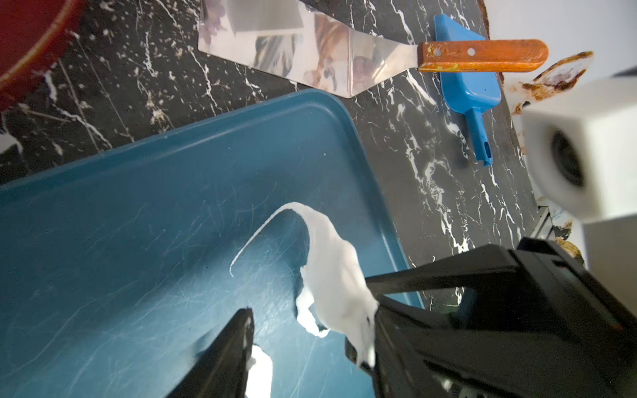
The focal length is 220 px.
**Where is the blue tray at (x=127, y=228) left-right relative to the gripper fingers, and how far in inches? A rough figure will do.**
4 inches left

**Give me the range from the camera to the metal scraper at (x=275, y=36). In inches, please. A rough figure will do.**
7 inches

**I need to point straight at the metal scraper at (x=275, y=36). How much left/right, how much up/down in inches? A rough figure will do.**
1 inch left / 4 inches up

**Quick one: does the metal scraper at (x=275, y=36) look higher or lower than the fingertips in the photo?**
higher

